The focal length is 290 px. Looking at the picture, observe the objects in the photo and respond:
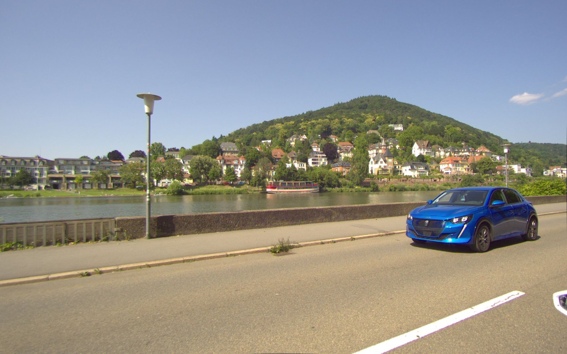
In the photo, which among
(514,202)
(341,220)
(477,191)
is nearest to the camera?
(514,202)

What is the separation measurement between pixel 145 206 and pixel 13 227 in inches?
112

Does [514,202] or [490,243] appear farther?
[514,202]

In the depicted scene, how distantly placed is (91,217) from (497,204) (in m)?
10.4

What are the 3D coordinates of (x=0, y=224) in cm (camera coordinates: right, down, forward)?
(-674, 102, 687)

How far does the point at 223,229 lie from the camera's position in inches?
365

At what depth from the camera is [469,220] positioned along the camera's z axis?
22.9 feet

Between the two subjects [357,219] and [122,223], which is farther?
[357,219]

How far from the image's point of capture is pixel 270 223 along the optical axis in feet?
33.9

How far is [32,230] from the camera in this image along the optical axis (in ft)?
23.3

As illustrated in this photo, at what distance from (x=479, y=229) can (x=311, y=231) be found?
14.2 ft

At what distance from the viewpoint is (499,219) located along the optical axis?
275 inches

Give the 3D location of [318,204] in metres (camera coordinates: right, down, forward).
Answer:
(1.31, 0.96, 11.52)

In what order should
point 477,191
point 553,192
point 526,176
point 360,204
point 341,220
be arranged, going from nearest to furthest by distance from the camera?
1. point 477,191
2. point 341,220
3. point 360,204
4. point 553,192
5. point 526,176

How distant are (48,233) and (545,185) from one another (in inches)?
1332

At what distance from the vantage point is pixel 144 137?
8.15m

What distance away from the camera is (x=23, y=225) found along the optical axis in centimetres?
698

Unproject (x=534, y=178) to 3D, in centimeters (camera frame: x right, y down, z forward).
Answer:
(2230, -5, 2610)

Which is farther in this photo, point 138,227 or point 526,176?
point 526,176

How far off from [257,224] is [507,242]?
6998mm

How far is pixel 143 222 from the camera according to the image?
832cm

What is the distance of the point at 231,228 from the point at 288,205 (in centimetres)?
236

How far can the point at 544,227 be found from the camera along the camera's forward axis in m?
8.34
